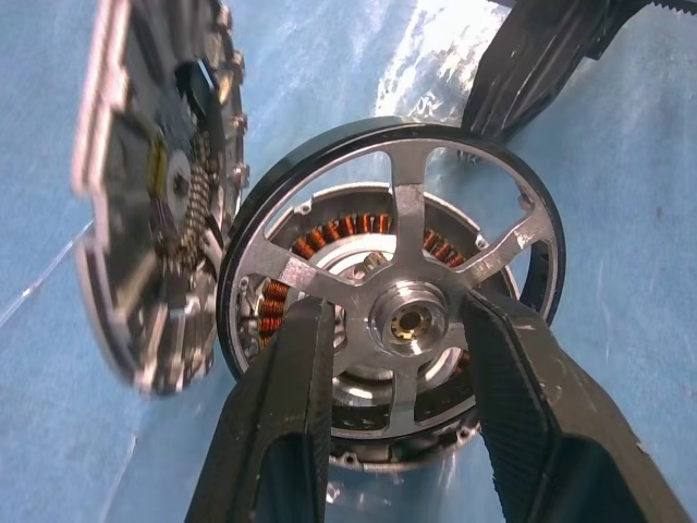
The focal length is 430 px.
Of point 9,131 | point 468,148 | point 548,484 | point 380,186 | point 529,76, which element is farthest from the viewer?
point 9,131

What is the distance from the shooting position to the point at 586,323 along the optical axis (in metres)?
0.176

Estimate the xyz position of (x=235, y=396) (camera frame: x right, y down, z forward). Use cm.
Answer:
(-1.8, 2.0, 6.6)

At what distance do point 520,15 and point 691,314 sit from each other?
14.3 centimetres

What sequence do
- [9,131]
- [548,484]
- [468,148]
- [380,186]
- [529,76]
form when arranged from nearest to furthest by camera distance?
[548,484] → [468,148] → [380,186] → [529,76] → [9,131]

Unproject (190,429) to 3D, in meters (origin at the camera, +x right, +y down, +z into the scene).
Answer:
(-0.058, 0.060, 0.154)

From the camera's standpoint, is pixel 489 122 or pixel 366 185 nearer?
pixel 366 185

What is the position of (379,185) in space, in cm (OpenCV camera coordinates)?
(0.7, -2.0, 10.7)

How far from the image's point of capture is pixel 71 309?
0.171 meters

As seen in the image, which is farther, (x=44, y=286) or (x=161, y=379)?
(x=44, y=286)

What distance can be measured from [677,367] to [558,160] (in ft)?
0.349

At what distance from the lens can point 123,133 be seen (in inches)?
2.42

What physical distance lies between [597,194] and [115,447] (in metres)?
0.232

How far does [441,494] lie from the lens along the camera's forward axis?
0.150 meters

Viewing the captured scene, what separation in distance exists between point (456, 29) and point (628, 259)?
158 mm

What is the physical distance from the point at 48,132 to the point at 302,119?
0.126 meters

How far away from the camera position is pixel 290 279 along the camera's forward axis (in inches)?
3.61

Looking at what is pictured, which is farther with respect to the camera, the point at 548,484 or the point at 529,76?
the point at 529,76

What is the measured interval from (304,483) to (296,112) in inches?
7.51

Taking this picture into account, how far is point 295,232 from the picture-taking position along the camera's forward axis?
0.340ft

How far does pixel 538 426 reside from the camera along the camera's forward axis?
0.198 ft

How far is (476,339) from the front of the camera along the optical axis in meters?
0.085

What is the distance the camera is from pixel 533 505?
0.063 metres
